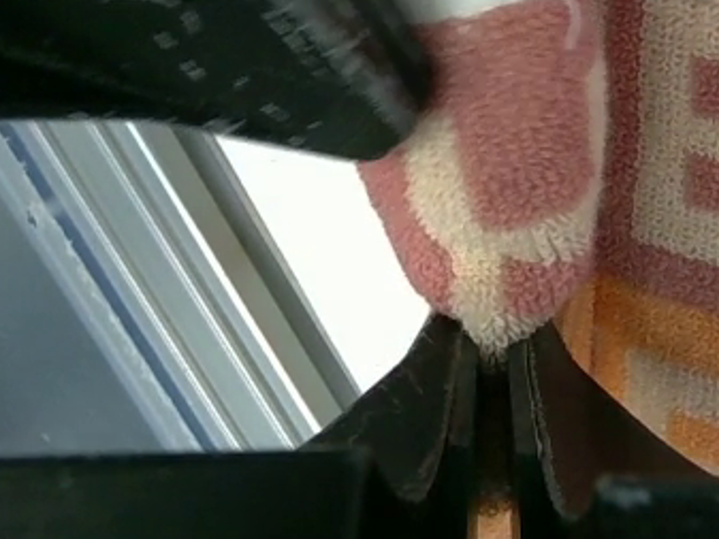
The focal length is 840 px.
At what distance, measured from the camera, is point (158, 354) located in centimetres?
29.2

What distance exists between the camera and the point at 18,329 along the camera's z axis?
35.6cm

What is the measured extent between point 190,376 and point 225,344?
0.100ft

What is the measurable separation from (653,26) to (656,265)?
38 mm

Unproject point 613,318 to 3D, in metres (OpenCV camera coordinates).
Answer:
(0.043, 0.008, 0.139)

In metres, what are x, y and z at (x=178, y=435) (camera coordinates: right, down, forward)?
(-0.061, 0.057, 0.309)

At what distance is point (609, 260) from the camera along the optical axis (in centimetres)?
13.6

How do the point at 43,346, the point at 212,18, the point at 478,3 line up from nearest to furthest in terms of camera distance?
1. the point at 212,18
2. the point at 478,3
3. the point at 43,346

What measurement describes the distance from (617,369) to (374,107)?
0.076 m

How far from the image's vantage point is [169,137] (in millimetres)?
243

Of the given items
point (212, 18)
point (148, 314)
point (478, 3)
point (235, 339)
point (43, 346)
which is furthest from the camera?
point (43, 346)

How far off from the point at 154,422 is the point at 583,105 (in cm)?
24.1

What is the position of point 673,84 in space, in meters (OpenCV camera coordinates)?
(0.046, -0.027, 0.116)

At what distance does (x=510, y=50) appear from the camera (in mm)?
100

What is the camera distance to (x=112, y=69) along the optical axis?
0.088 metres

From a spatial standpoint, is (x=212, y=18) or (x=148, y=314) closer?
(x=212, y=18)

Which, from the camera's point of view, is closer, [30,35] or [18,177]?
[30,35]

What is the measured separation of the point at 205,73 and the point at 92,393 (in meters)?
0.276

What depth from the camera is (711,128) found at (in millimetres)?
114

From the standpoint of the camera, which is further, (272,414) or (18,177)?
(18,177)

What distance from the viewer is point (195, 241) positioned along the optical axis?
25.3cm

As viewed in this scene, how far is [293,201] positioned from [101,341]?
0.126m

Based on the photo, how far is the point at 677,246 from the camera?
12.6 cm
